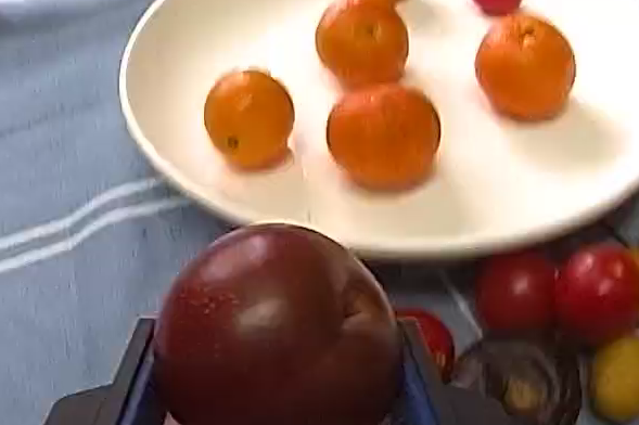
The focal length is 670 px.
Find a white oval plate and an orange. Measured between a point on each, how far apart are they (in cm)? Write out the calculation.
White oval plate: at (503, 188), depth ~ 25.6 cm
Orange: at (383, 133), depth ~ 24.2 cm
Difference in the image plane ~ 5.6 cm
Depth difference = 25.6 - 24.2 = 1.4 cm
Straight-line distance = sqrt(difference in the image plane**2 + depth difference**2) = sqrt(5.6**2 + 1.4**2) = 5.8 cm
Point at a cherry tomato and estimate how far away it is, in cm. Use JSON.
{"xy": [600, 285], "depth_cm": 18.3}
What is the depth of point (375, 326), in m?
0.10
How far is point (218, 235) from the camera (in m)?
0.27
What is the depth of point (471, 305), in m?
0.23
